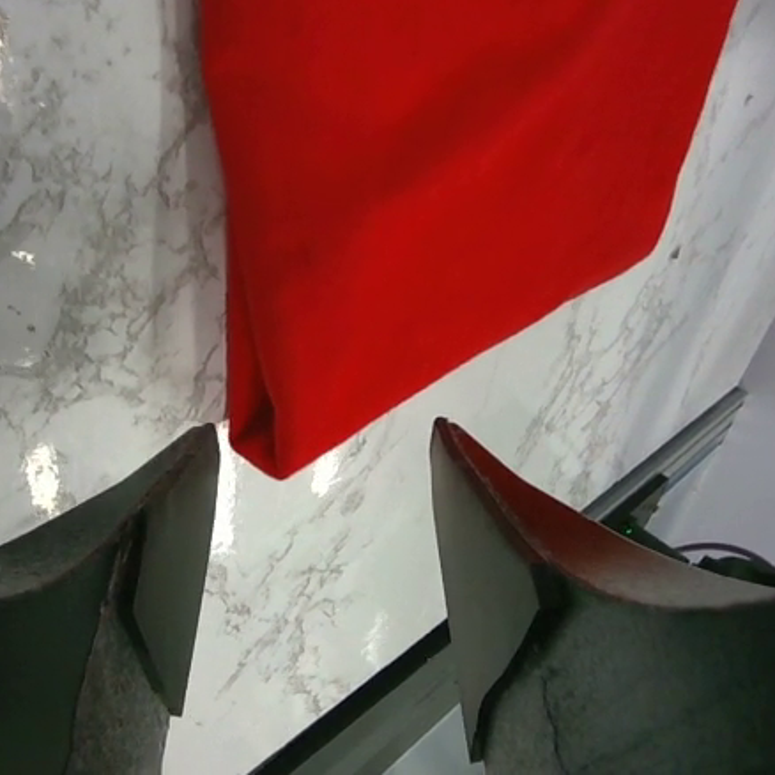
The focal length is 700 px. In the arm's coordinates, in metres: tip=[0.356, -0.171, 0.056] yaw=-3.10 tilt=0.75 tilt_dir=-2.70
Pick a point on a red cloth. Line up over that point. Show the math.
Red cloth: at (457, 110)
Spot straight below the gripper: (200, 344)
Error right in the image ≈ 0.073 m
Error up in the image ≈ 0.049 m
Image right, in the arm's axes = (cos(yaw), sin(yaw)) = (cos(-3.10), sin(-3.10)) = (-0.999, -0.042)
Image up, in the arm's axes = (-sin(yaw), cos(yaw)) = (0.042, -0.999)
Move = error right × image right + error up × image up = 0.073 × (-0.999, -0.042) + 0.049 × (0.042, -0.999) = (-0.071, -0.052) m
New position = tip + move = (0.356, -0.171) + (-0.071, -0.052) = (0.285, -0.223) m
Length of the move = √((-0.071)² + (-0.052)²) = 0.088 m
Already lined up (within 0.02 m)? 0.088 ≥ 0.02, so no
